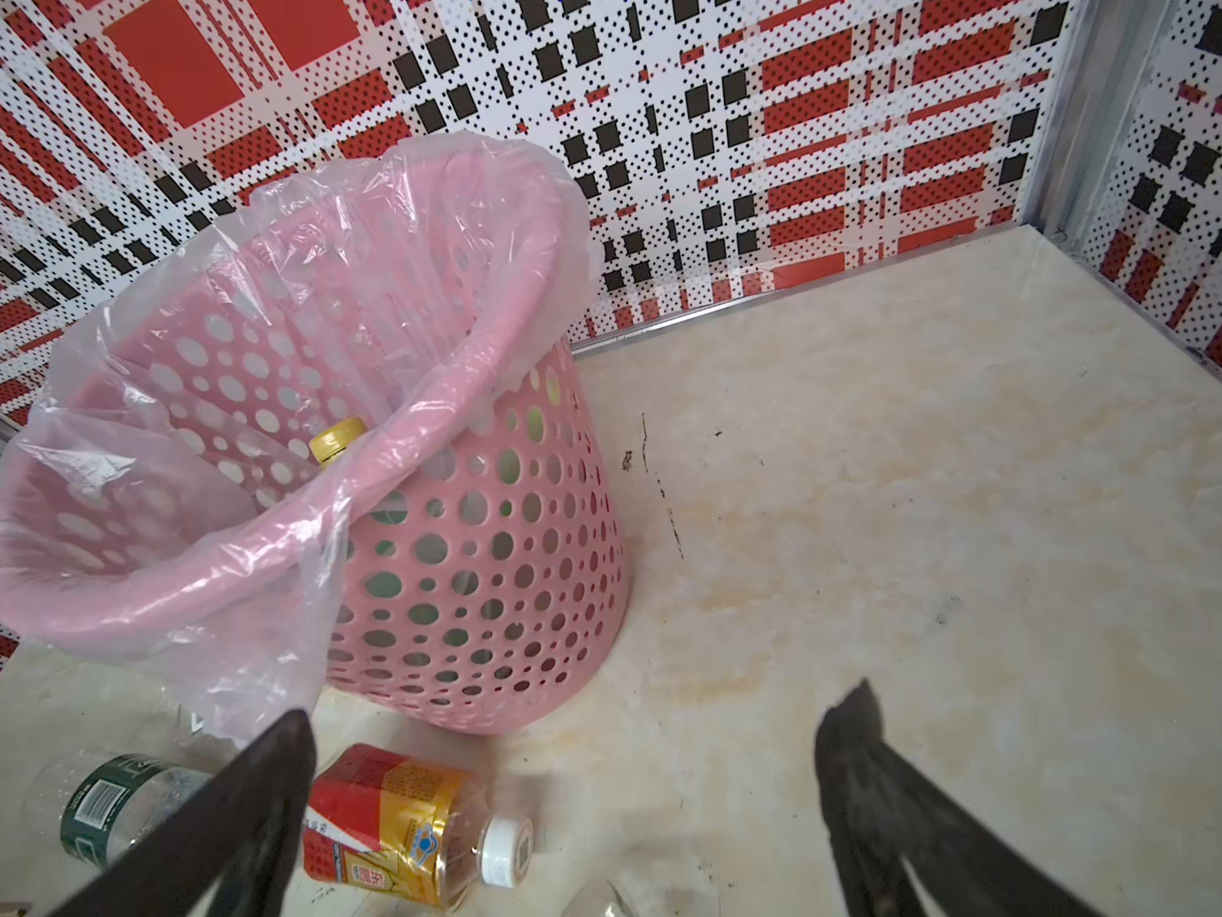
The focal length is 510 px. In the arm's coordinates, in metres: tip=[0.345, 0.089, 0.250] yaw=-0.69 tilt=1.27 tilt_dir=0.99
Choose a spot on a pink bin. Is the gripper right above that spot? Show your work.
Pink bin: pixel (483, 571)
Spot straight below the gripper: (721, 912)
Gap right in the image ≈ -0.056 m
Gap up in the image ≈ 0.088 m
Image right, in the arm's axes = (cos(yaw), sin(yaw)) = (cos(-0.69), sin(-0.69)) = (0.771, -0.637)
Image up, in the arm's axes = (-sin(yaw), cos(yaw)) = (0.637, 0.771)
Move = gap right × image right + gap up × image up = -0.056 × (0.771, -0.637) + 0.088 × (0.637, 0.771) = (0.013, 0.104) m
Goal = tip + move = (0.345, 0.089) + (0.013, 0.104) = (0.358, 0.193) m
Distance to move = √(0.013² + 0.104²) = 0.105 m
Lined up (within 0.02 m)? 0.105 ≥ 0.02, so no
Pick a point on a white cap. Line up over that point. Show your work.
White cap: pixel (509, 832)
Spot straight below the gripper: (721, 912)
Gap right in the image ≈ -0.100 m
Gap up in the image ≈ 0.030 m
Image right, in the arm's axes = (cos(yaw), sin(yaw)) = (cos(-0.69), sin(-0.69)) = (0.771, -0.637)
Image up, in the arm's axes = (-sin(yaw), cos(yaw)) = (0.637, 0.771)
Move = gap right × image right + gap up × image up = -0.100 × (0.771, -0.637) + 0.030 × (0.637, 0.771) = (-0.058, 0.087) m
Goal = tip + move = (0.345, 0.089) + (-0.058, 0.087) = (0.287, 0.176) m
Distance to move = √((-0.058)² + 0.087²) = 0.105 m
Already lined up (within 0.02 m)? 0.105 ≥ 0.02, so no
